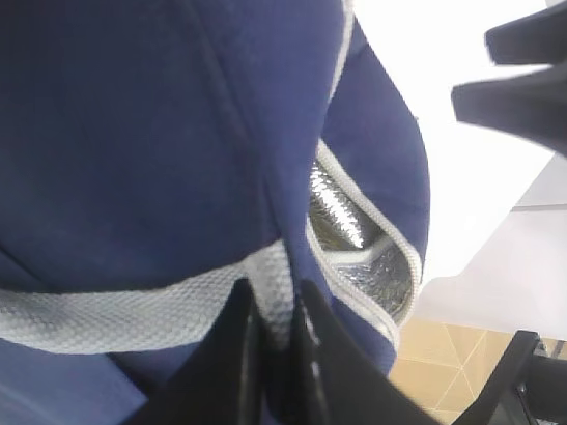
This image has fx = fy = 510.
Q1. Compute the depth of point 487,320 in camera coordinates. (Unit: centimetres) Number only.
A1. 125.7

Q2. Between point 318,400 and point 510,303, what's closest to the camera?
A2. point 318,400

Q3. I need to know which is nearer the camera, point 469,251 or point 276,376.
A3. point 276,376

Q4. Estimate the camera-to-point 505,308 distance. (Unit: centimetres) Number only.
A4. 119.6

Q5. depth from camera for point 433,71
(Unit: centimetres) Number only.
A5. 52.9

